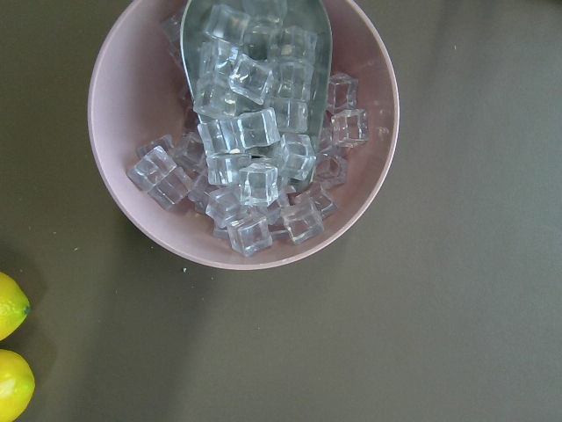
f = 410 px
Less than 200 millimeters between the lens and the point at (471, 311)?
No
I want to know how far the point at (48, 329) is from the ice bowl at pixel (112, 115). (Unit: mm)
213
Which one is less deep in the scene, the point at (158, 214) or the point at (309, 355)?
point at (158, 214)
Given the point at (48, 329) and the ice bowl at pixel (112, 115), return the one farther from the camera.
point at (48, 329)
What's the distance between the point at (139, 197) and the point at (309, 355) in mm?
200
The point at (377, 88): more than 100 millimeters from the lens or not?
Yes
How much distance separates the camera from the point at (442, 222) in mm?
351
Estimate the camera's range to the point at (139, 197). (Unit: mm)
283
